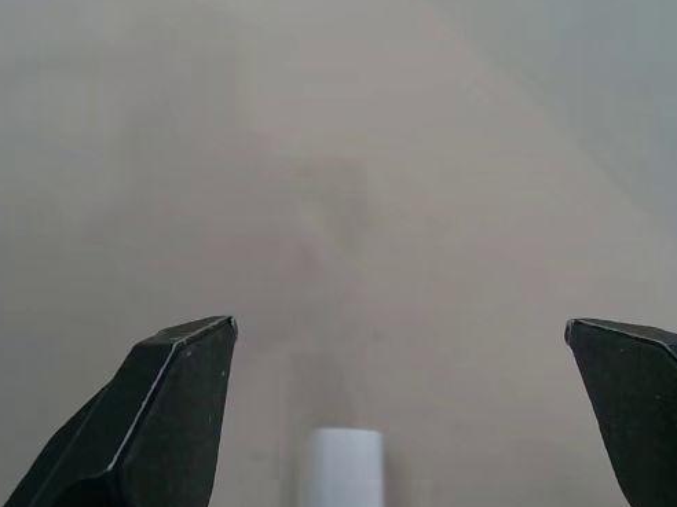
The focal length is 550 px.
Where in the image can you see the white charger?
(339, 495)

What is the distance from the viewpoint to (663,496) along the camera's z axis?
2.83 inches

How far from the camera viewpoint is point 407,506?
15.8 cm

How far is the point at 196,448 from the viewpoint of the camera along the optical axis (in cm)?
8.0

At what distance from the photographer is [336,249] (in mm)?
216

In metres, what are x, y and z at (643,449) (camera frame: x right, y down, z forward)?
(0.045, 0.029, 0.077)

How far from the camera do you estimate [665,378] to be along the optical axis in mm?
71

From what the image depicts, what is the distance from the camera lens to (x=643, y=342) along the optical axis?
75mm

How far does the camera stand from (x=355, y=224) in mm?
225

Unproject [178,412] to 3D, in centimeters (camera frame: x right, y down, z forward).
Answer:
(-2.2, 2.2, 7.3)

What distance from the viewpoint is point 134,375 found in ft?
0.230
